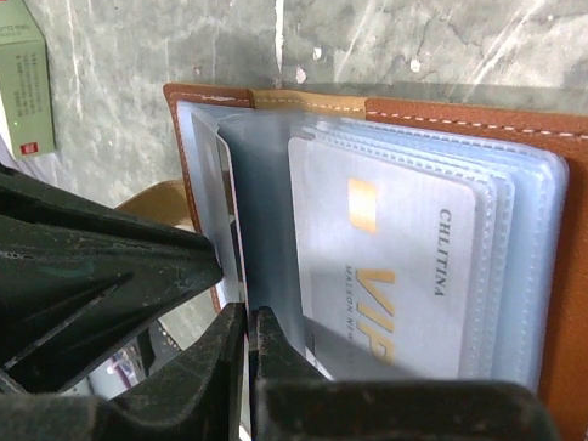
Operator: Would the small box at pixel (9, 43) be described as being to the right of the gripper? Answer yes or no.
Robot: no
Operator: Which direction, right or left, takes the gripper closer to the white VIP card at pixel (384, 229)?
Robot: right
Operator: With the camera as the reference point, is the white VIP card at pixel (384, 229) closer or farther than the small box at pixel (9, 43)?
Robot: closer
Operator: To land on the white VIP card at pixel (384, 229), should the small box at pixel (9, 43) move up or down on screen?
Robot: down
